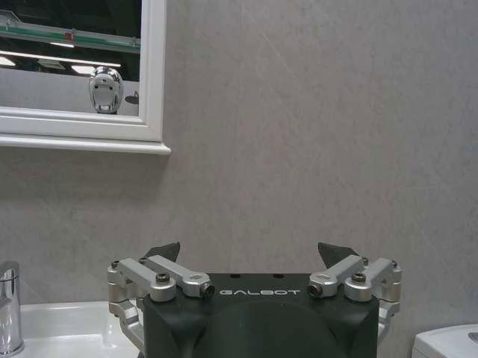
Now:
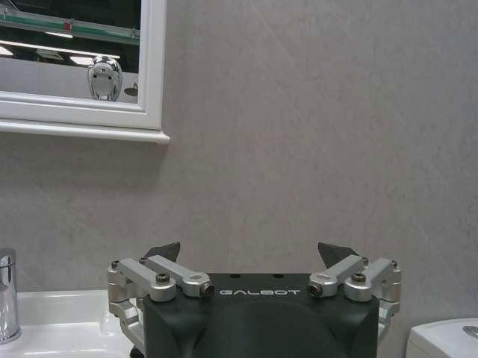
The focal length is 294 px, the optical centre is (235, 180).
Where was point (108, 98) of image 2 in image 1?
[109, 109]
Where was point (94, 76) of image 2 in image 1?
[95, 87]
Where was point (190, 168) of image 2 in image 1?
[191, 178]
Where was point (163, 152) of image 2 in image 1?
[165, 163]
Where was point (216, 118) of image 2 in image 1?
[217, 129]
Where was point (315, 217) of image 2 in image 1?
[316, 225]
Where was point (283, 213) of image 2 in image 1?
[284, 222]
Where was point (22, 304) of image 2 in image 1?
[25, 317]
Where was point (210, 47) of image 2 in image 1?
[210, 58]
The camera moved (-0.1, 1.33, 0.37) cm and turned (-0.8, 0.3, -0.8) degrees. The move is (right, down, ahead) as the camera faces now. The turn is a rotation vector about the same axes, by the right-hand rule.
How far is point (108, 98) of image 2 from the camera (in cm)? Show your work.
Same point in image 1: (109, 109)
Lens distortion: small
Corrected for the turn = (109, 109) rotated by (0.8, -0.3, 0.8) degrees = (108, 103)
Parallax in y = 103 - 98 = 5 px, too small to triangulate
Depth by eye ≈ 62.8 cm
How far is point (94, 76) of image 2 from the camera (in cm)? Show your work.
Same point in image 1: (95, 87)
Lens distortion: small
Corrected for the turn = (95, 87) rotated by (0.8, -0.3, 0.8) degrees = (94, 80)
Parallax in y = 80 - 76 = 4 px, too small to triangulate
Depth by eye ≈ 61.8 cm
